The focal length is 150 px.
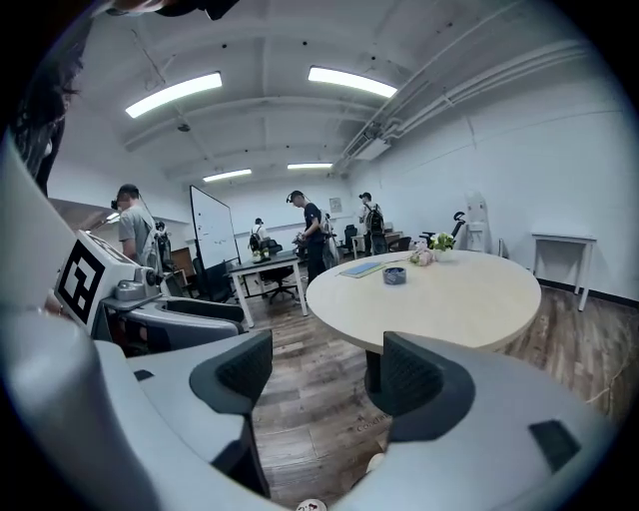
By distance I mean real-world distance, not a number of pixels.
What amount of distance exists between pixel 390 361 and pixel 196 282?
2.803 m

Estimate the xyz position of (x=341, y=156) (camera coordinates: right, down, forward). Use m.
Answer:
(0.551, -2.973, 3.801)

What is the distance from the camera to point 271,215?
187.21 inches

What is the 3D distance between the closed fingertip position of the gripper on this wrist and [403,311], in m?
0.349

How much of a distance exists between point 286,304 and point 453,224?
3.364 m

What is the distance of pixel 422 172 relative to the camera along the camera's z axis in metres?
2.617

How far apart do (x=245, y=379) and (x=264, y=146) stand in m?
4.633

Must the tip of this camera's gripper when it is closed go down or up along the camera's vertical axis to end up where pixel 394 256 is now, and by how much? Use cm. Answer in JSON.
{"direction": "up", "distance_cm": 7.5}

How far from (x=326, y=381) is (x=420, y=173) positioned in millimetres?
3894

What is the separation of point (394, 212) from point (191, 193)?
4217 mm

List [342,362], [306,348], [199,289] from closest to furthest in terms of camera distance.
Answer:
[342,362]
[306,348]
[199,289]

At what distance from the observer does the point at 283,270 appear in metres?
2.620

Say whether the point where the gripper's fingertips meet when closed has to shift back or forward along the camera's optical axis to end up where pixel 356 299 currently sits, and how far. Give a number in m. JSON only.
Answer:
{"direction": "forward", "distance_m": 0.385}

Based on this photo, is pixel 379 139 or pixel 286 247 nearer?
pixel 379 139

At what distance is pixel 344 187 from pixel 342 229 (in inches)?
65.21

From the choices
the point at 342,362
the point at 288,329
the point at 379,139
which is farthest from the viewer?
the point at 379,139

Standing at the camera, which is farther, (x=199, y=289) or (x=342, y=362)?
(x=199, y=289)

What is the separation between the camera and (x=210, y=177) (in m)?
3.071

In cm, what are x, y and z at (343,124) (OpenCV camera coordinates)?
(51.3, -327.8, 290.0)

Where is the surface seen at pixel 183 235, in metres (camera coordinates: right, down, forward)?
(-4.367, -0.793, 3.721)

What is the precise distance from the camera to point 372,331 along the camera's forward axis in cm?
31.7

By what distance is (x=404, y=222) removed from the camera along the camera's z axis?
3.488 meters

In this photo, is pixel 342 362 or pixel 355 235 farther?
pixel 355 235

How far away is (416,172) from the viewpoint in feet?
9.073

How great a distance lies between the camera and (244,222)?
178.33 inches

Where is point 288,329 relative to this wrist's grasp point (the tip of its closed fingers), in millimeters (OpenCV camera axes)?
(-400, 767, 1562)

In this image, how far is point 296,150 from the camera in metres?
3.709
